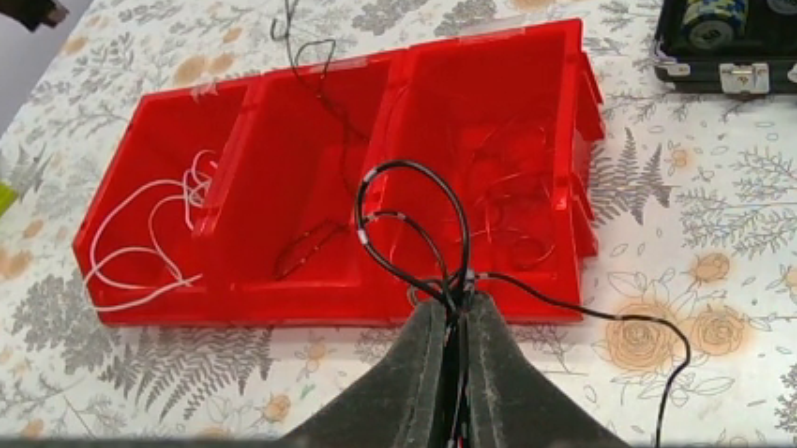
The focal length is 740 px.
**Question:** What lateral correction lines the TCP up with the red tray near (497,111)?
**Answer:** Right by 2.4 cm.

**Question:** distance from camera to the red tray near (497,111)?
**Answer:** 51.7 cm.

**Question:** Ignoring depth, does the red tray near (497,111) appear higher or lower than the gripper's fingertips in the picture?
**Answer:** Higher.

